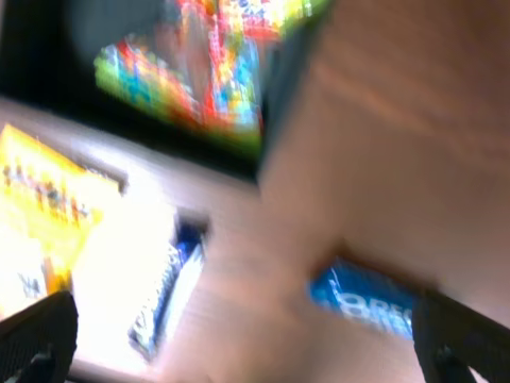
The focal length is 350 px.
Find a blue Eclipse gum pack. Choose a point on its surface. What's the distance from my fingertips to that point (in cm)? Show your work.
Where the fingertips would meet: at (238, 316), depth ≈ 9.5 cm
Blue Eclipse gum pack: at (354, 292), depth ≈ 33.0 cm
Forward = object depth - fingertip depth = 33.0 - 9.5 = 23.5 cm
Right of the fingertips ≈ 11.1 cm
Down from the fingertips ≈ 6.3 cm
Straight-line distance = √(forward² + right² + down²) = √(23.5² + 11.1² + 6.3²) = 26.7 cm
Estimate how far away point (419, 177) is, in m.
0.338
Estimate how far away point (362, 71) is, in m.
0.305
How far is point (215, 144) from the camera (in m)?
0.292
